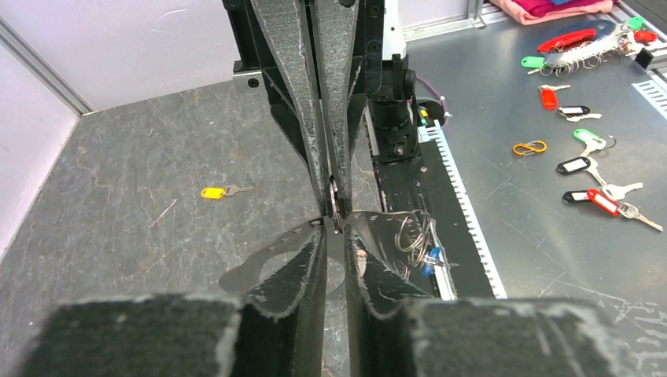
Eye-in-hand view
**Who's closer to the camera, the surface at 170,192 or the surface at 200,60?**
The surface at 170,192.

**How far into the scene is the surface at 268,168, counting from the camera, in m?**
0.634 meters.

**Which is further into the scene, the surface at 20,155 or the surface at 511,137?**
The surface at 20,155.

